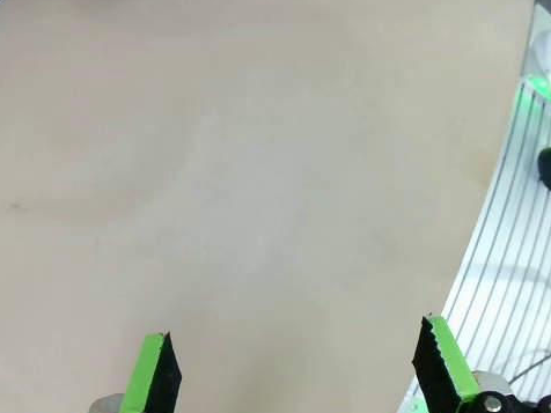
1. How far into the scene is the spot at pixel (293, 52), counting from the camera (mm)? No need to be exact. Just the number.
429
2. The spot at pixel (476, 91) — depth (mm)? No need to be exact. Just the number.
473
3. What distance separates the spot at pixel (349, 128) from the camera (mm)? No need to be exact. Just the number.
427
4. Compute the depth of the spot at pixel (439, 94) in camera coordinates. Measure in mm. No need to be exact. Just the number.
459
5. Is the spot at pixel (279, 7) more than 1000 mm from where the picture was taken? Reply YES or NO.
NO
6. What is the direct line distance between the spot at pixel (279, 7) and the spot at pixel (496, 183) (mm)? No need to be exact. Just the number.
442
7. how far away is the spot at pixel (496, 183) from the camera in this shot
Measure in mm. No need to be exact. Just the number.
624
8. In this picture, how far from the camera is the spot at pixel (131, 278) (mm)? No need to be exact. Just the number.
362
